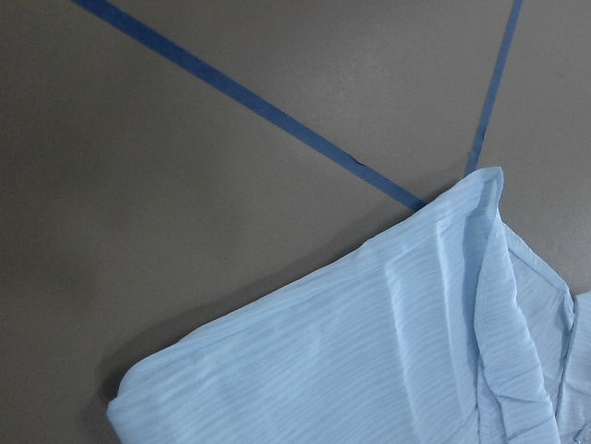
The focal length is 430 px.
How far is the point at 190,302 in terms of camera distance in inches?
8.94

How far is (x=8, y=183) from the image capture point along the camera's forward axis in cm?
19.2

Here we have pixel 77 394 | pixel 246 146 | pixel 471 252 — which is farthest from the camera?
pixel 471 252

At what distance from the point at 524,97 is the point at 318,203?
0.23 metres

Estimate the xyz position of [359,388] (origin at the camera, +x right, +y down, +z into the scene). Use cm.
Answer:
(4.0, 10.2, 26.7)

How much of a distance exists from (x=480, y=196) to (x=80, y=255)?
0.871 ft

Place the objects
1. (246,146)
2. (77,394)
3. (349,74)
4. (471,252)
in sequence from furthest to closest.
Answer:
(471,252) > (349,74) > (246,146) > (77,394)

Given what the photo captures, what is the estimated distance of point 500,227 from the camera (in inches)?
12.61

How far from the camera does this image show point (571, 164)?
1.278 feet

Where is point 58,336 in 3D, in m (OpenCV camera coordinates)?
(-0.110, 0.052, 0.199)

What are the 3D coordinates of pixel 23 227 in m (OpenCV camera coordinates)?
(-0.123, 0.001, 0.194)

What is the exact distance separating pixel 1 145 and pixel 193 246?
0.10 metres

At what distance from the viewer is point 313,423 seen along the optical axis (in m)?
0.25

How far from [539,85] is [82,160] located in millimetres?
367

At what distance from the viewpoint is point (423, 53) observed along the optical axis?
0.31m

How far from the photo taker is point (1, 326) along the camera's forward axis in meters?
0.19

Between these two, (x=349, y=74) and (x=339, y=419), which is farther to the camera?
(x=349, y=74)

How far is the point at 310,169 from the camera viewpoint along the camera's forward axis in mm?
263

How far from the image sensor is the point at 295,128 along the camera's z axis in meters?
0.26

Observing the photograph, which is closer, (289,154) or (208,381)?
(208,381)

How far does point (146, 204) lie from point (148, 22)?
0.10m

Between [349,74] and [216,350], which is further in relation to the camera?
[349,74]

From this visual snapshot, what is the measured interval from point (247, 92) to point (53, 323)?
15.5 centimetres
